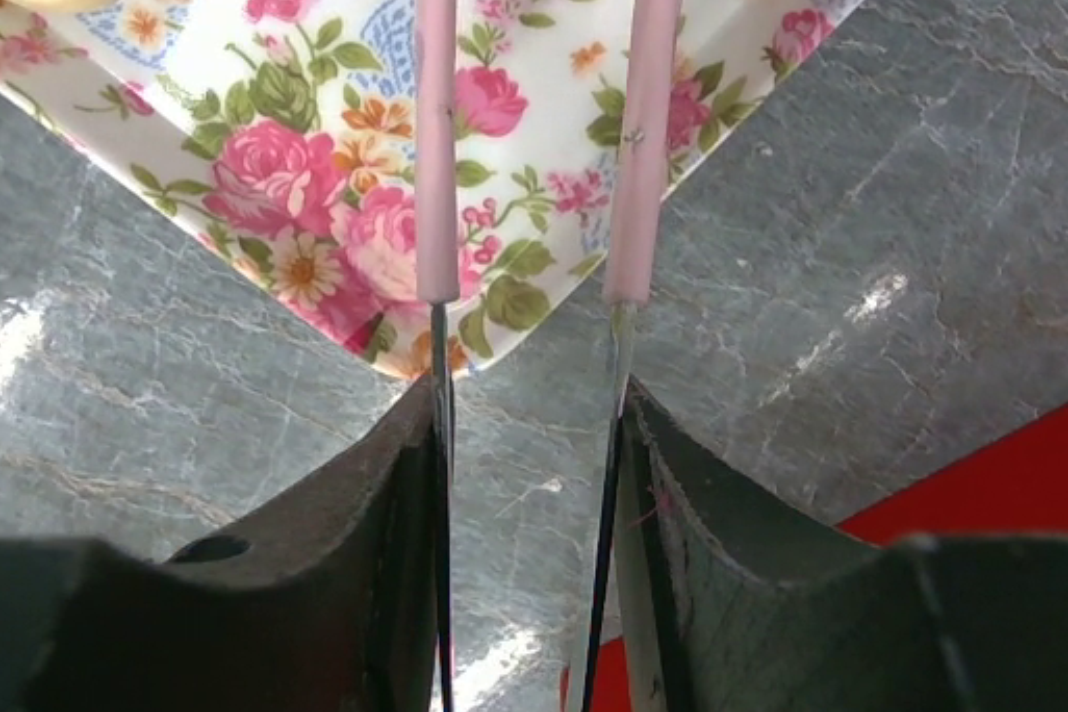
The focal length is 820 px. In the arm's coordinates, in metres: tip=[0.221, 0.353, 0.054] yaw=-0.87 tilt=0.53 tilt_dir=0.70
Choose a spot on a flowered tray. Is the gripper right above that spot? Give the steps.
Flowered tray: pixel (240, 88)
Going straight down, the gripper lands at: (529, 340)
Offset right in the picture ≈ -0.059 m
Offset up in the picture ≈ 0.050 m
Picture right, in the arm's axes = (cos(yaw), sin(yaw)) = (cos(-0.87), sin(-0.87)) = (0.645, -0.764)
Picture up, in the arm's axes = (-sin(yaw), cos(yaw)) = (0.764, 0.645)
Move = offset right × picture right + offset up × picture up = -0.059 × (0.645, -0.764) + 0.050 × (0.764, 0.645) = (0.000, 0.077) m
Target = tip + move = (0.221, 0.353) + (0.000, 0.077) = (0.221, 0.430) m
Length of the move = √(0.000² + 0.077²) = 0.077 m
Lined up (within 0.02 m)? 0.077 ≥ 0.02, so no
